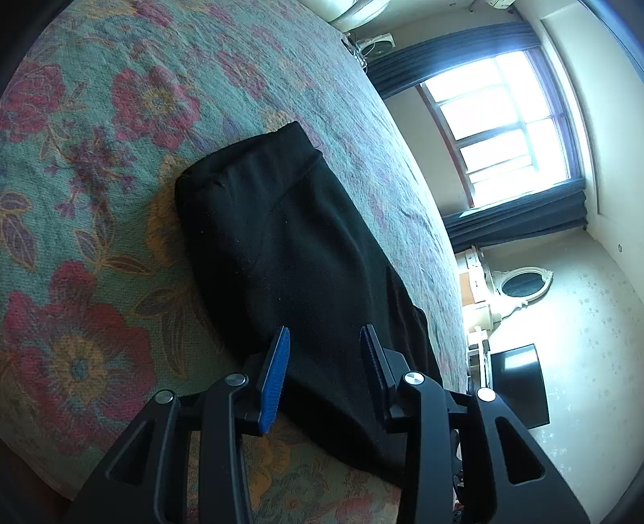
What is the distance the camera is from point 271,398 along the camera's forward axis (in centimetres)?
7.3

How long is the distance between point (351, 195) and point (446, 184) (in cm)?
307.8

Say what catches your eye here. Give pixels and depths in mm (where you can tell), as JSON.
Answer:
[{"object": "black soft-knit pants", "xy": [282, 242], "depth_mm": 148}, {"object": "oval white-framed mirror", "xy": [523, 286]}, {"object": "dark flat screen", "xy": [519, 383], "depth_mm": 1366}]

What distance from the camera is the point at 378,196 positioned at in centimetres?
36.7

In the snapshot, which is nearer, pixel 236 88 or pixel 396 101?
pixel 236 88

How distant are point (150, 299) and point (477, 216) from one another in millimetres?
3338

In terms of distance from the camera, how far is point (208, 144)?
122 mm

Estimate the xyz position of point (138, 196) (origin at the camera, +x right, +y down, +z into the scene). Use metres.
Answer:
(-0.082, -0.032, 0.083)

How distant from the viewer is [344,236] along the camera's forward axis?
19.3cm

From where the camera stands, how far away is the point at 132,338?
2.71 inches

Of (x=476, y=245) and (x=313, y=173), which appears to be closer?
(x=313, y=173)

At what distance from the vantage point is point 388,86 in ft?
6.799

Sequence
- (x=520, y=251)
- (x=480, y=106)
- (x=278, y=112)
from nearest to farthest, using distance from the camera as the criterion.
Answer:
(x=278, y=112) < (x=480, y=106) < (x=520, y=251)

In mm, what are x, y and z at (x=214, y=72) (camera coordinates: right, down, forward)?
(-85, -154, 132)

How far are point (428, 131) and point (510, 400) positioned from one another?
115.26 inches

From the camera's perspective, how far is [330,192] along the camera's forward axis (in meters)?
0.209

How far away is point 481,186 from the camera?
2.629 m

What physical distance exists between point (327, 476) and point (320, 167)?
0.803 feet
